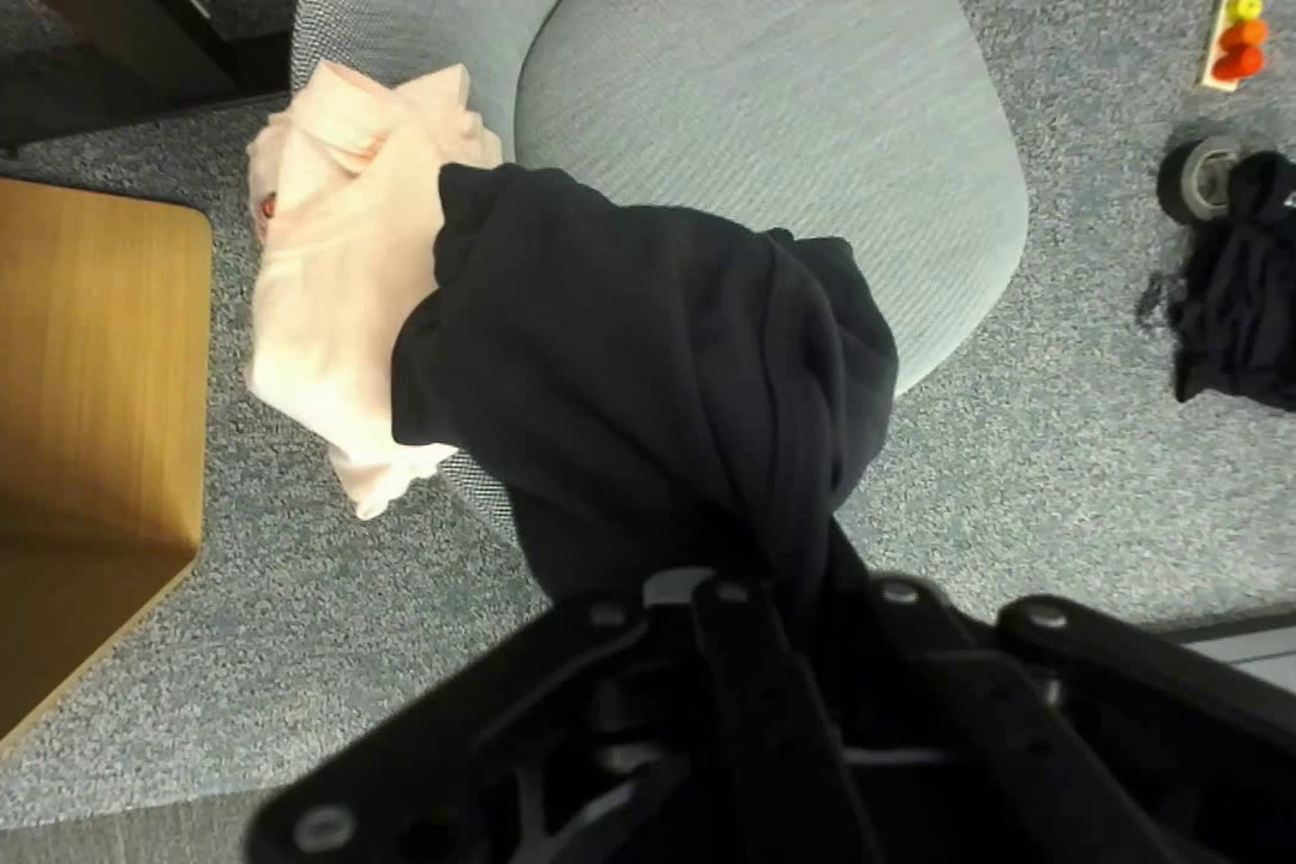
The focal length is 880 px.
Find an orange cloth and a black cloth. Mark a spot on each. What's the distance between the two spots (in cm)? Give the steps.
Orange cloth: pixel (348, 154), depth ≈ 34.5 cm
Black cloth: pixel (1266, 313), depth ≈ 126.9 cm
Gap in the image plane ≈ 105.3 cm
Depth gap = 126.9 - 34.5 = 92.4 cm
Distance = sqrt(gap in the image plane^2 + depth gap^2) = sqrt(105.3^2 + 92.4^2) = 140.1 cm
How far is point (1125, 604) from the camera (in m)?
1.393
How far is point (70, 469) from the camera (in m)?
1.120
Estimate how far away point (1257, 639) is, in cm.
140.7
